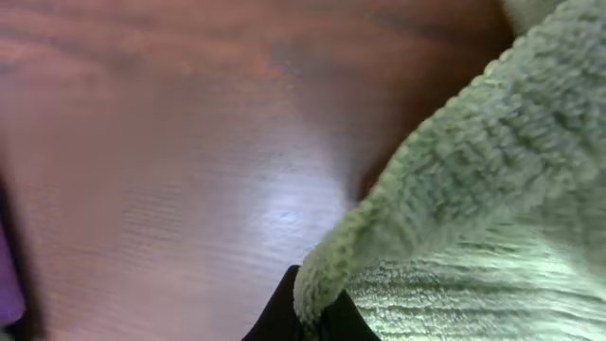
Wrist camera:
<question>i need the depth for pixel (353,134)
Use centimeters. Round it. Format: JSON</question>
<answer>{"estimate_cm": 12}</answer>
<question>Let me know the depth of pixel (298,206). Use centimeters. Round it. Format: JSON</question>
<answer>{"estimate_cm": 13}</answer>
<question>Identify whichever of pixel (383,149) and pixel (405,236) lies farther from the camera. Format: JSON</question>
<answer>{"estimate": "pixel (383,149)"}</answer>
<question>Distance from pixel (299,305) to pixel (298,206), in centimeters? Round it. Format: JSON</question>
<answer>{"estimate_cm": 6}</answer>
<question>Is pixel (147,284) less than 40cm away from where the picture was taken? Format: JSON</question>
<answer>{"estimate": true}</answer>
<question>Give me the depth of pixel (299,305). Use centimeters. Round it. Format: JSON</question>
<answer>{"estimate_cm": 7}</answer>
